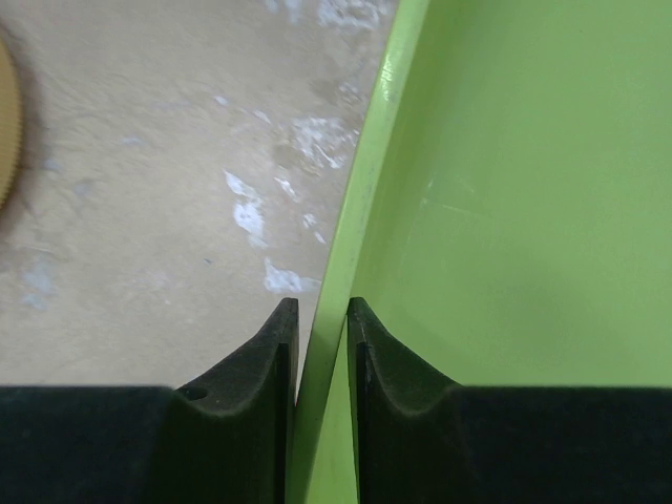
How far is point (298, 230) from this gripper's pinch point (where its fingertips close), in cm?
8.2

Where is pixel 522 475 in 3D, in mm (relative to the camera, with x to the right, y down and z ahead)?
(13, 15, 31)

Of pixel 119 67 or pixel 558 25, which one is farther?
pixel 119 67

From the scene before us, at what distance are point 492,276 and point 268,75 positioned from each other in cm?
14.4

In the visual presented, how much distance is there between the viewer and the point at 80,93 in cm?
23.4

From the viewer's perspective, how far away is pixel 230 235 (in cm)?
22.8

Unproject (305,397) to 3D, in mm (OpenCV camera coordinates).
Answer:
(-9, 40, 123)

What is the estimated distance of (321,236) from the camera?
0.224 m

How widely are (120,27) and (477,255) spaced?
0.211 m

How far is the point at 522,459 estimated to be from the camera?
31mm

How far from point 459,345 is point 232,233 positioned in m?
0.121

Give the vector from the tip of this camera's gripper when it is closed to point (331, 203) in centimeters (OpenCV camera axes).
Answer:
(0.2, -4.2, 7.4)

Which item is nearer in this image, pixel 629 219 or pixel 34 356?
pixel 629 219

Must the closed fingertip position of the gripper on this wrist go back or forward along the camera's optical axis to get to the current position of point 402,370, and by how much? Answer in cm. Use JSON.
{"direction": "back", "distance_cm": 6.4}

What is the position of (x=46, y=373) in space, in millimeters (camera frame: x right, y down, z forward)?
(-157, 66, 239)

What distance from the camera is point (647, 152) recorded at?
18.5 cm

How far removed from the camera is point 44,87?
235mm

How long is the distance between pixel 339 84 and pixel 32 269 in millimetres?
189

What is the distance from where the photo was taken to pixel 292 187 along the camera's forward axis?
22.5 centimetres

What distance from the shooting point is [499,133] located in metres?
0.192

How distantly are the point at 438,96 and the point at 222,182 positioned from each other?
0.365ft

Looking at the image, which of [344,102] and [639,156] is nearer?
[639,156]

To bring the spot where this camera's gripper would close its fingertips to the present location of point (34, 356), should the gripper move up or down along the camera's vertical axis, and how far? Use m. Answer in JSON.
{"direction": "down", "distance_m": 0.039}

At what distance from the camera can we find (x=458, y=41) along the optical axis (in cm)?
19.0

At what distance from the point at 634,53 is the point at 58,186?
27.7 centimetres
